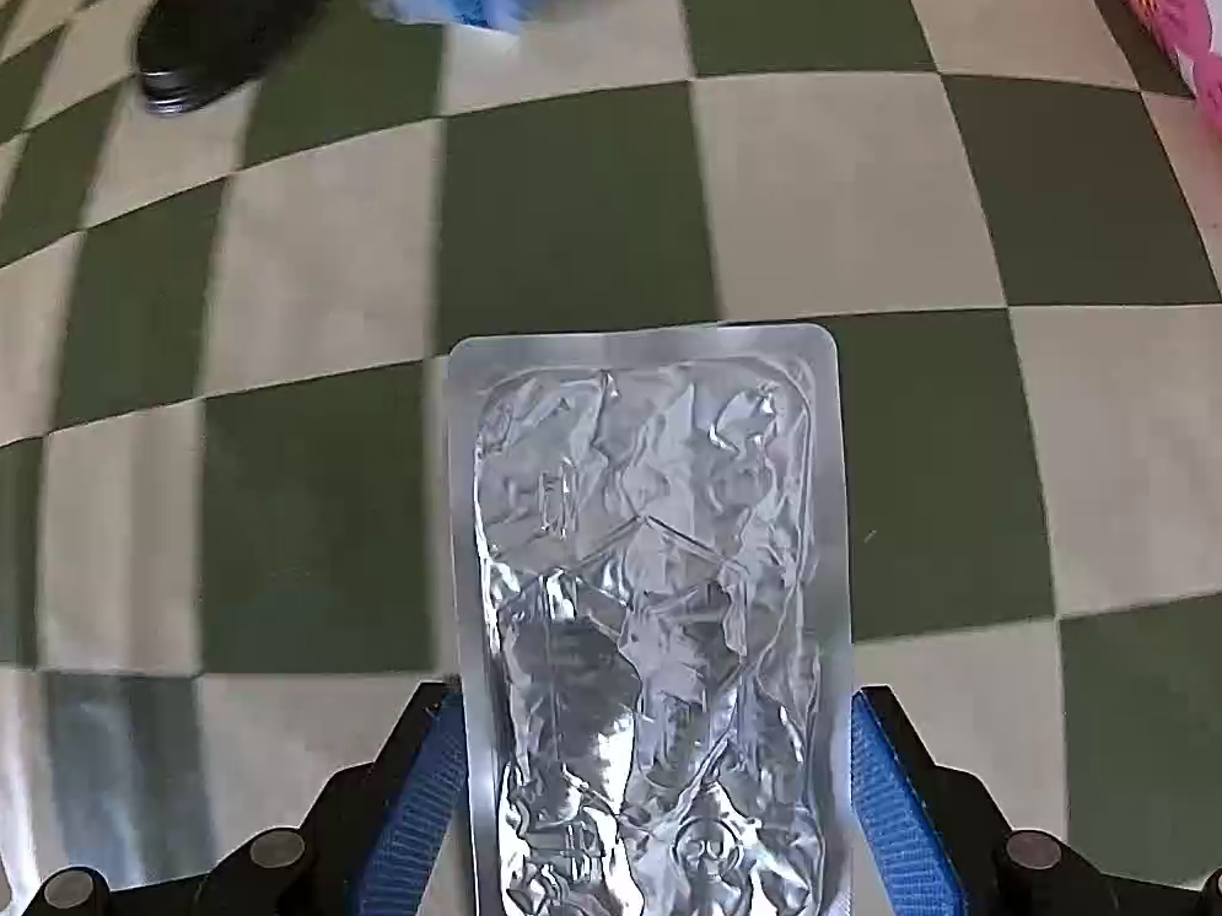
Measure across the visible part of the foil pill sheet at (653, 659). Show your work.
Physical size ≈ 6.5 cm
Endpoints: (457, 666), (851, 652)
Apparent size = √((851 − 457)² + (666 − 652)²) = 394 px
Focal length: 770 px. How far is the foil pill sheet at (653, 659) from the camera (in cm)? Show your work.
Depth = focal length × physical size ÷ apparent size = 770 × 6.5 ÷ 394 = 12.7 cm
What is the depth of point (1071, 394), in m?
0.178
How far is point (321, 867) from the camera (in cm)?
7.1
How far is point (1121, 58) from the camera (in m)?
0.197
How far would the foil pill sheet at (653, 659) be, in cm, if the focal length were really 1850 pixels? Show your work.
Depth = focal length × physical size ÷ apparent size = 1850 × 6.5 ÷ 394 = 30.5 cm
